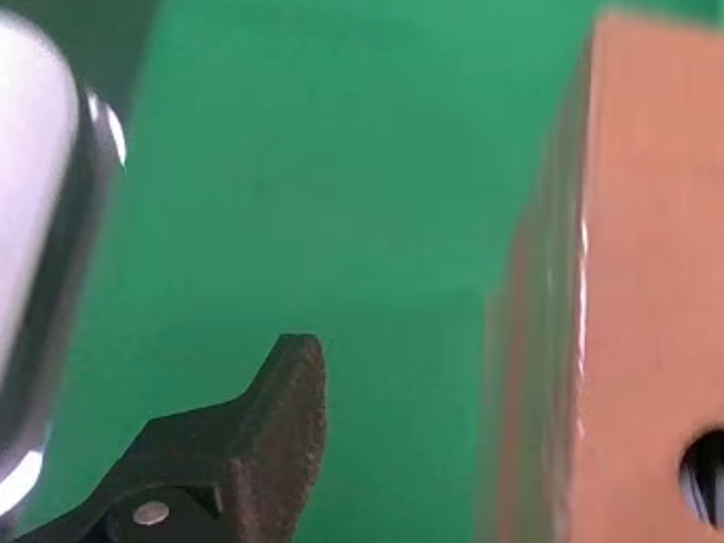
sensor-to-point (172, 214) distance (inches)	16
line length point (305, 271) to point (357, 117) (inches)	3
point (357, 117) z-depth (inches)	16
Euclidean point (336, 343)–point (157, 85) (inches)	5
